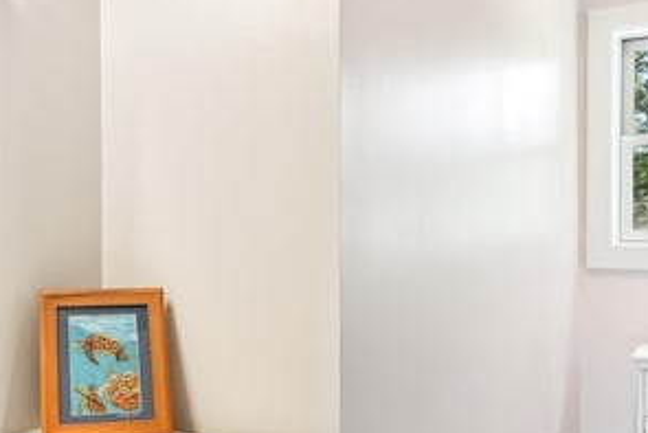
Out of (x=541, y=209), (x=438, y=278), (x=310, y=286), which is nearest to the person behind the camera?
(x=310, y=286)

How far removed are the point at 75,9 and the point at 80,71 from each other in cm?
14

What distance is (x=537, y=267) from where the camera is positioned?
2.87m

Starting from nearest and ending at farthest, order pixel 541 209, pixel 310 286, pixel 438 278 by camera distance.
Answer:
pixel 310 286
pixel 438 278
pixel 541 209

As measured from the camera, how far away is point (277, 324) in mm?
1660

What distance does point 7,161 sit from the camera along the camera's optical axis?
165 centimetres

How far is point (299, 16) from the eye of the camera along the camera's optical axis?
1620mm

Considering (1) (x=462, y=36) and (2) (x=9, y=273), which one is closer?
(2) (x=9, y=273)

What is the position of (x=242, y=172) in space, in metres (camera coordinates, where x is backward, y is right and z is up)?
(-1.70, -0.18, 0.09)

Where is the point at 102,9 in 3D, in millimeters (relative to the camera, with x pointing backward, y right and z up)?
(-1894, -542, 505)

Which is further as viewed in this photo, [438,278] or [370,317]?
[438,278]

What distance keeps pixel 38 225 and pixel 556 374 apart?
2103 mm

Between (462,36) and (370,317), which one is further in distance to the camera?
(462,36)

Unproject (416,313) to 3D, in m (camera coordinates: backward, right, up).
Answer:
(-1.90, 0.21, -0.22)

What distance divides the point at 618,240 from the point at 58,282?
2.51 m

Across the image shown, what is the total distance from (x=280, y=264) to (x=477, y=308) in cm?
83

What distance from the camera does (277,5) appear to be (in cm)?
164

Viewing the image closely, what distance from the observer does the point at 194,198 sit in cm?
177

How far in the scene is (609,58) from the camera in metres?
3.45

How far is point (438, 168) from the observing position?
203cm

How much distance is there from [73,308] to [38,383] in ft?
0.66

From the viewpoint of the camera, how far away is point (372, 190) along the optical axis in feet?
5.59

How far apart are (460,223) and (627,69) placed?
175cm
